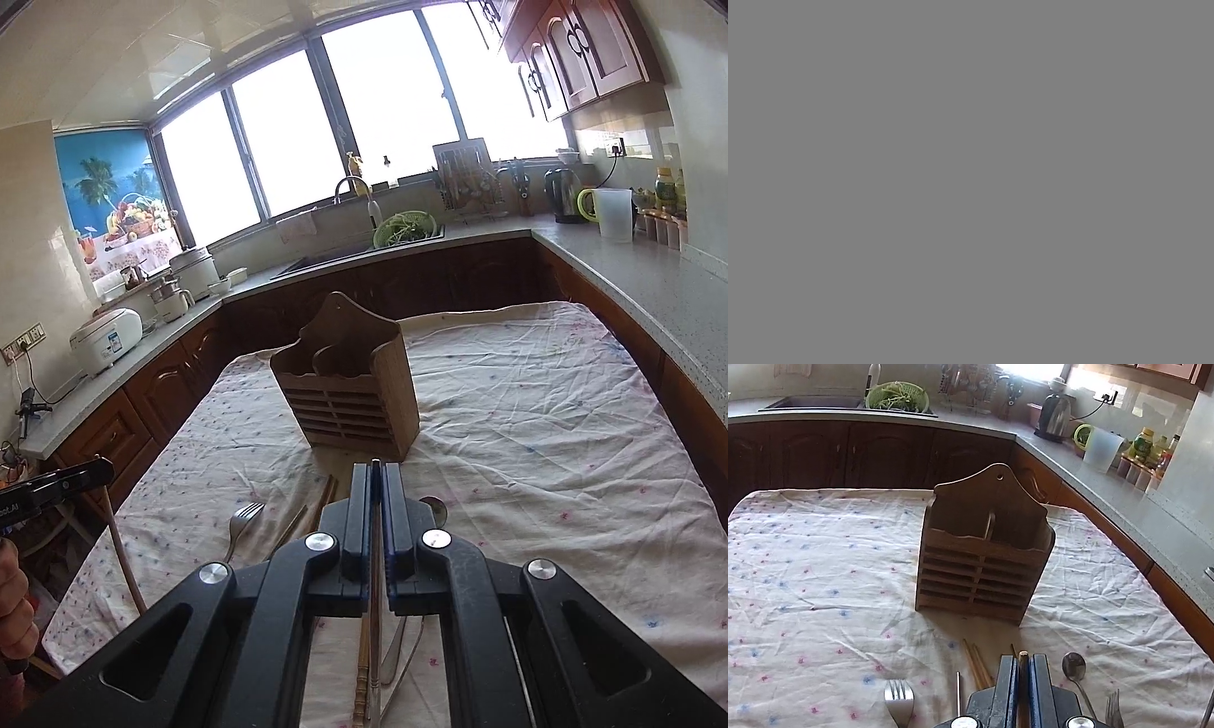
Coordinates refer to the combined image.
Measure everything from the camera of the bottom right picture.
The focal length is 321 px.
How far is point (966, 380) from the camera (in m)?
1.386
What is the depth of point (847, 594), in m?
0.371
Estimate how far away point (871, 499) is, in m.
0.558
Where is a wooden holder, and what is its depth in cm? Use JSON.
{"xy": [983, 565], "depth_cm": 36.3}
